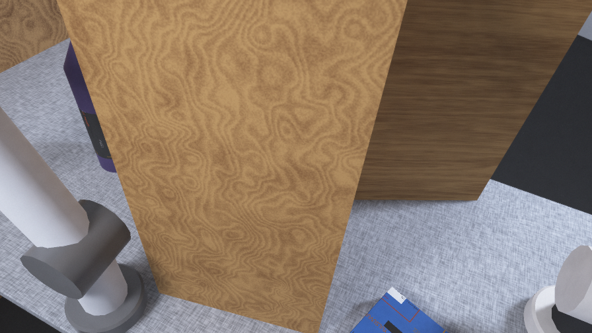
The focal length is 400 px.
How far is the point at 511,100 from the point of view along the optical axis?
67.6cm

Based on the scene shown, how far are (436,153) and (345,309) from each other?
0.329 metres

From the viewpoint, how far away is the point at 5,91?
101.3cm

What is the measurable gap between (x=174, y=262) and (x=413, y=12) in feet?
1.600

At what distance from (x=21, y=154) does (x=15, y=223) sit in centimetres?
8.7

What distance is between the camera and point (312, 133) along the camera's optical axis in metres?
0.354

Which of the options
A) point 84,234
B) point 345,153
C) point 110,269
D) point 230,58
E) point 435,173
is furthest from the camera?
point 435,173

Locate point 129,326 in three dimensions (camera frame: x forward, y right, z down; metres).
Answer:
(0.616, -0.254, 0.243)

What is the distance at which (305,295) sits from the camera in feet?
1.823

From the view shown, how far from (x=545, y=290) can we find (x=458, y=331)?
17.1 centimetres

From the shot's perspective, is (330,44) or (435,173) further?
(435,173)

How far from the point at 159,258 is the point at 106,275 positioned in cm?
7.2

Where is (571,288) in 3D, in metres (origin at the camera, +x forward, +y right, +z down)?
(0.587, 0.400, 0.177)

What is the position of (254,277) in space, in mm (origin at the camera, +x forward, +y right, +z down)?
(556, -58, 152)

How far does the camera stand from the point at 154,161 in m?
0.435

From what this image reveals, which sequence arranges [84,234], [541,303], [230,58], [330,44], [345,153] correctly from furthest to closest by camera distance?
[541,303] → [84,234] → [345,153] → [230,58] → [330,44]

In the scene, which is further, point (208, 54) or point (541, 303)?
point (541, 303)

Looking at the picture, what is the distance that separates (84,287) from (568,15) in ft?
2.443

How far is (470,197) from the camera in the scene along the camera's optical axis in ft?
2.804

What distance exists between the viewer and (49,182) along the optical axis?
46.5 centimetres

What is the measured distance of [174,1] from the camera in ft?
0.984

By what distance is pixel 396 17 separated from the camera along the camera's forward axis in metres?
0.268

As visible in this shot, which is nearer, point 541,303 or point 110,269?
point 110,269
